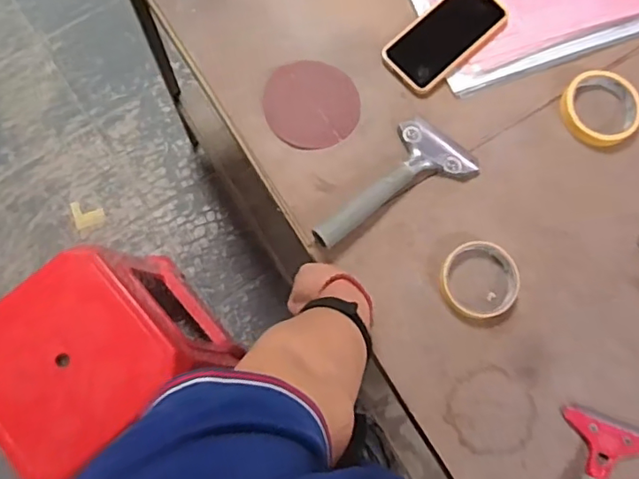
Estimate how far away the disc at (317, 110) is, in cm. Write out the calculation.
Endpoints: (261, 103), (360, 103)
Physical span: about 12.0 cm
Span in the image = 360 - 261 = 99 px
Focal length: about 560 px
Depth = focal length * physical span / span in the image = 560 * 12.0 / 99 = 67.9 cm
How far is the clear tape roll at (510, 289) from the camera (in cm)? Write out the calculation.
Endpoints: (439, 280), (520, 280)
Physical span: about 8.9 cm
Span in the image = 520 - 439 = 81 px
Depth = focal length * physical span / span in the image = 560 * 8.9 / 81 = 61.5 cm
